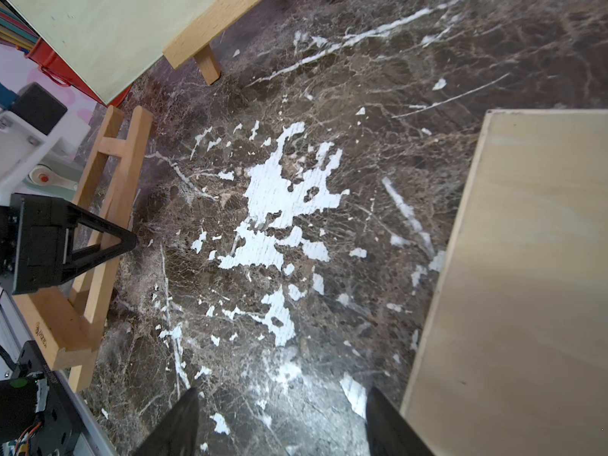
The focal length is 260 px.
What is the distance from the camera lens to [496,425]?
12.7 centimetres

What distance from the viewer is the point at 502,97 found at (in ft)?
0.546

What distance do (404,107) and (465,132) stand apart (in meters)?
0.044

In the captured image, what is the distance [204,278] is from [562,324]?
0.236 m

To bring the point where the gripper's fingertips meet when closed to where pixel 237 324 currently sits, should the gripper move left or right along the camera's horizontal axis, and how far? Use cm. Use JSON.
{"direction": "left", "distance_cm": 4.7}

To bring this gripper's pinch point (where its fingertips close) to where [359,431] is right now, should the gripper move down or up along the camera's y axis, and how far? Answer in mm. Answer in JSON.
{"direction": "down", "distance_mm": 60}

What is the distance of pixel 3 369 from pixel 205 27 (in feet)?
1.841

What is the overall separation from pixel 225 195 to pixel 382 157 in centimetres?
14.8

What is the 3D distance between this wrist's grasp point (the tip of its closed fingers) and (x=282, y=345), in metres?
0.095

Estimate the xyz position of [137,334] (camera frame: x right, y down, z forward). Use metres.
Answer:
(-0.177, 0.106, 0.254)

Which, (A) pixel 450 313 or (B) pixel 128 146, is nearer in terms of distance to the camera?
(A) pixel 450 313

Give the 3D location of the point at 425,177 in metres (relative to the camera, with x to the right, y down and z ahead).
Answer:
(0.077, -0.030, 0.173)

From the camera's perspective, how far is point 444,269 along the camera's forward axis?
6.01 inches

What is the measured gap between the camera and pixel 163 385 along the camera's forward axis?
8.79 inches

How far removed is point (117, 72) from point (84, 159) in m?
0.237

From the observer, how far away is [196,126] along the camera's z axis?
0.977 feet

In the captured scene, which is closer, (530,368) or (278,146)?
(530,368)

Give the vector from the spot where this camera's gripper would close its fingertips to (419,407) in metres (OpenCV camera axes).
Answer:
(0.069, 0.037, 0.045)

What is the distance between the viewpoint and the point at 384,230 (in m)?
0.175

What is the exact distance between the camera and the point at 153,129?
34.3cm

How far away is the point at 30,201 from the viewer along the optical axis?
0.159 metres

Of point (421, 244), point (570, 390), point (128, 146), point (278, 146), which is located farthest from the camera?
point (128, 146)

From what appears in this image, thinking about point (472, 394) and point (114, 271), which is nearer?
point (472, 394)

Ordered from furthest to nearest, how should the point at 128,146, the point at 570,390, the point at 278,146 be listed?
1. the point at 128,146
2. the point at 278,146
3. the point at 570,390

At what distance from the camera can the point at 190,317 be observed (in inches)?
8.99

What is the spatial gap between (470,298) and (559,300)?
33 millimetres

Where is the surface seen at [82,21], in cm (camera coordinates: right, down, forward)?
(-23.7, -20.5, 25.0)
